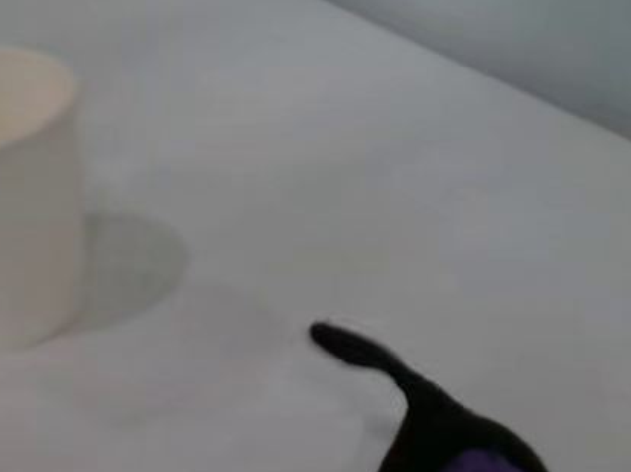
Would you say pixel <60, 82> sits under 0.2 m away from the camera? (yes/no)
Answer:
No.
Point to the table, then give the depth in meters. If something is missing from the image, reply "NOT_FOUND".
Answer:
<445, 178>, 0.385 m
